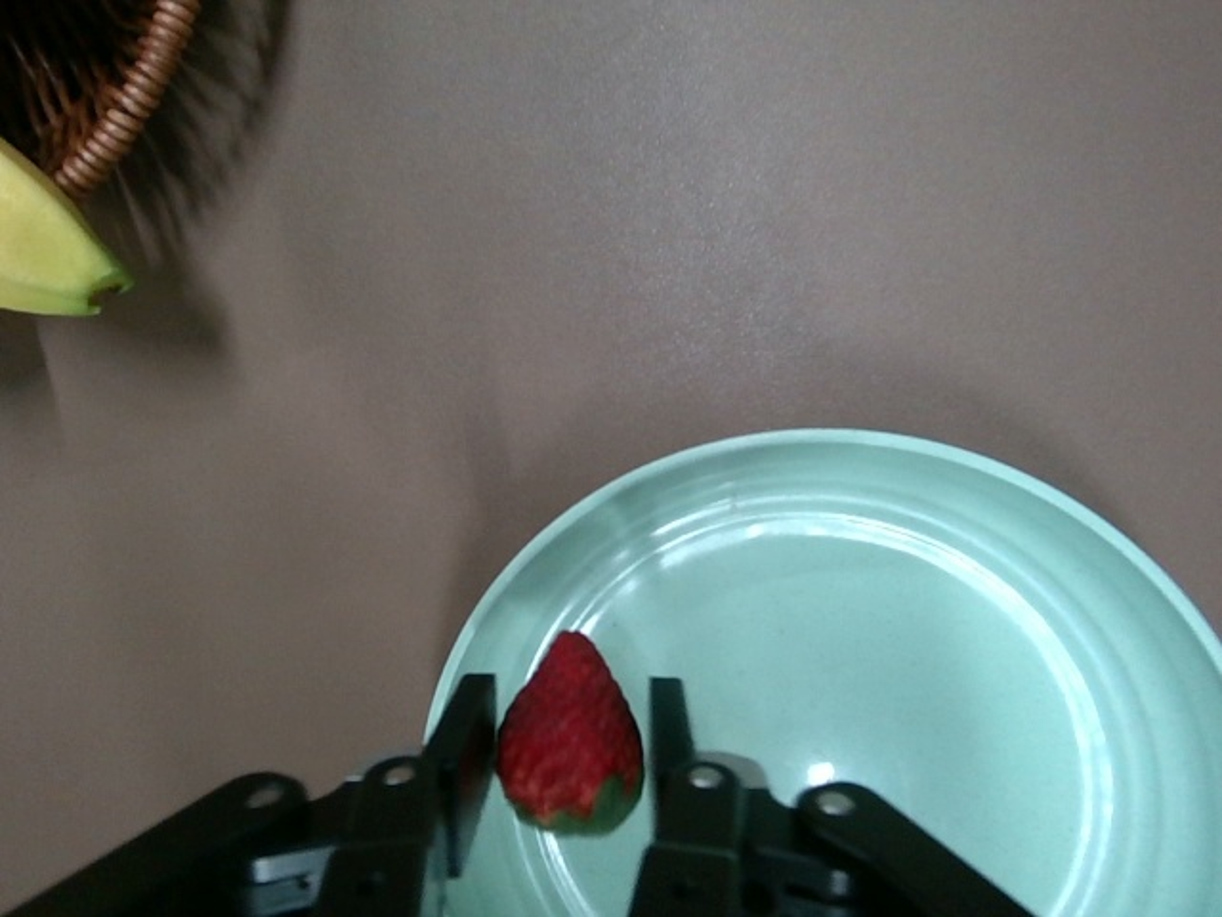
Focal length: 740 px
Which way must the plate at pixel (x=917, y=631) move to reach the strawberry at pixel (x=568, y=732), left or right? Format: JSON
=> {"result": "left"}
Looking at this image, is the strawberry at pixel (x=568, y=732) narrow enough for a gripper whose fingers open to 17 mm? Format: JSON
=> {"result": false}
